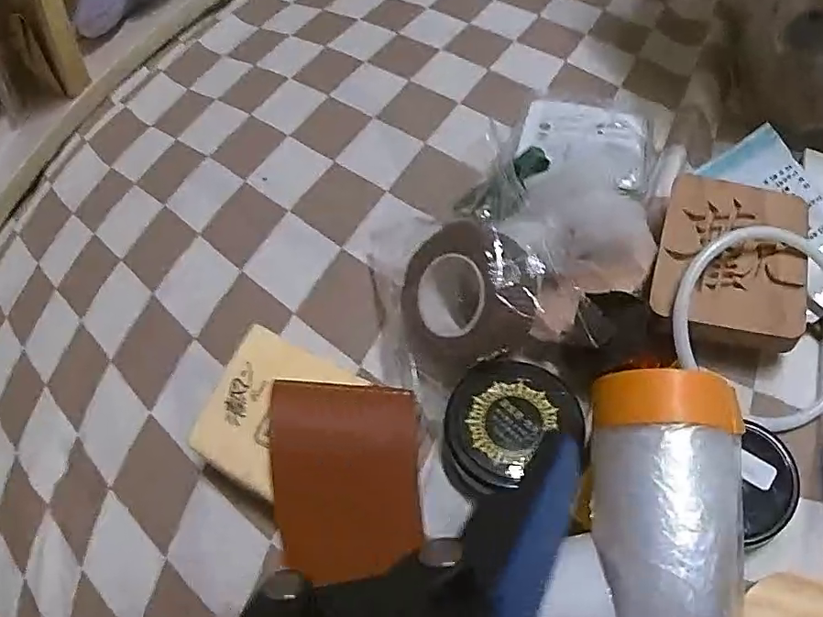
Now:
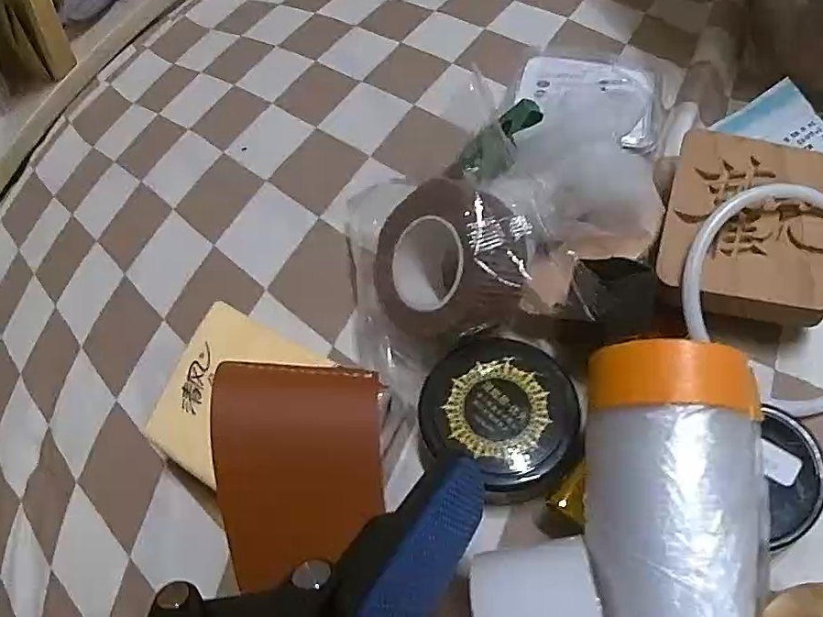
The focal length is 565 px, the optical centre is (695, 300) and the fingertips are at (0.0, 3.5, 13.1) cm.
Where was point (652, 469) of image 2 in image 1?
[646, 477]
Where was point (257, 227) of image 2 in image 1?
[282, 255]
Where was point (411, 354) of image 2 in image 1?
[435, 374]
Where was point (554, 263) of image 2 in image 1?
[563, 297]
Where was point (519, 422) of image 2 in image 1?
[532, 434]
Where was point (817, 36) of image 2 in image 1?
[796, 82]
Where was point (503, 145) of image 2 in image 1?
[515, 189]
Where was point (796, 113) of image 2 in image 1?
[775, 157]
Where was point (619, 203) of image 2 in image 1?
[617, 242]
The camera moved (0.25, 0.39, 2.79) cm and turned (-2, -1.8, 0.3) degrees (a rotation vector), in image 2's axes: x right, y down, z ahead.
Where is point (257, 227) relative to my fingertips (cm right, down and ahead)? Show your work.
In image 1: (282, 255)
Lens distortion: too large to triangulate
Depth ≈ 17.9 cm
Right of the camera ≈ -18.0 cm
Down from the camera ≈ -3.0 cm
Offset = (right, down, depth) − fingertips = (-18.0, -3.0, 17.9) − (0.0, 3.5, 13.1) = (-18.0, -6.5, 4.8) cm
Between the fingers? no
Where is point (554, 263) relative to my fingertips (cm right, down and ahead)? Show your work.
In image 1: (563, 297)
Lens distortion: small
Without the rotation = (563, 297) rotated by (2, 1.8, -0.3) degrees = (581, 278)
Parallax in x = 581 − 554 = 27 px
Pixels from centre = 581 − 695 = -114 px
Depth = (focal length × move right − pixels from centre × move ahead) ÷ parallax = (565 × 0.25 − (-114) × 2.79) ÷ 27 = (141.25 − (-318.06)) ÷ 27 = 459.31 ÷ 27 = 17.0 cm
Right of the camera = (x − centre x) × depth ÷ focal length = (554 − 695) × 17.0 ÷ 565 = -4.2 cm
Down from the camera = (y − centre y) × depth ÷ focal length = (263 − 300) × 17.0 ÷ 565 = -1.1 cm
Offset = (right, down, depth) − fingertips = (-4.2, -1.1, 17.0) − (0.0, 3.5, 13.1) = (-4.2, -4.6, 3.9) cm
Between the fingers? no
